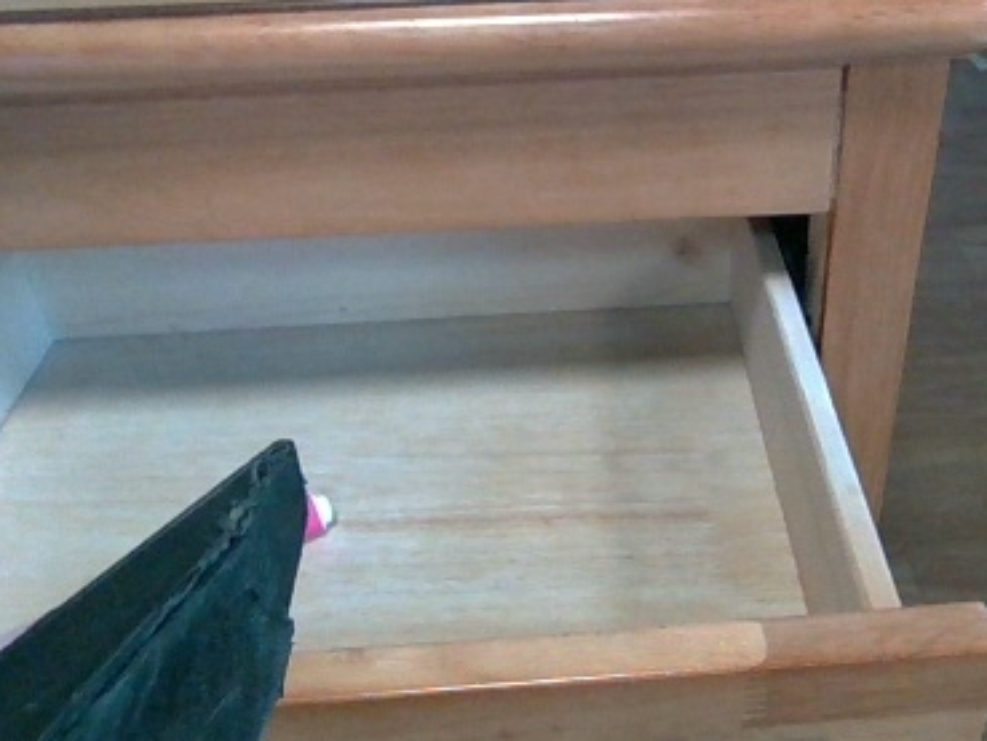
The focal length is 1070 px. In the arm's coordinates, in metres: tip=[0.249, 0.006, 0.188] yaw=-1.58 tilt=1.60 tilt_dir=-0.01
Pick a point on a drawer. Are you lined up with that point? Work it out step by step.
Drawer: at (795, 458)
Spot straight below the gripper: below the image
Gap right in the image: about 0.042 m
Gap up in the image: about 0.224 m
Image right, in the arm's axes = (cos(yaw), sin(yaw)) = (cos(-1.58), sin(-1.58)) = (-0.009, -1.000)
Image up, in the arm's axes = (-sin(yaw), cos(yaw)) = (1.000, -0.009)
Move = gap right * image right + gap up * image up = 0.042 * (-0.009, -1.000) + 0.224 * (1.000, -0.009) = (0.224, -0.044) m
New position = tip + move = (0.249, 0.006) + (0.224, -0.044) = (0.473, -0.038) m
Length of the move = sqrt(0.224^2 + (-0.044)^2) = 0.228 m
Lined up (within 0.02 m)? 0.228 >= 0.02, so no
